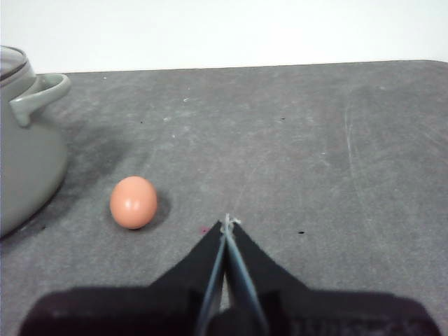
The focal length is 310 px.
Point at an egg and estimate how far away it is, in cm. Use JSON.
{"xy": [133, 204], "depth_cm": 28.1}
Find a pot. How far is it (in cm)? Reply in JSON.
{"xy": [33, 146], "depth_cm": 28.8}
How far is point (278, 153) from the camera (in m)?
0.40
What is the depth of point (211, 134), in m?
0.46
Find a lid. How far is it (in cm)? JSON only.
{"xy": [15, 59], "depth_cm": 32.3}
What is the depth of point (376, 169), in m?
0.36
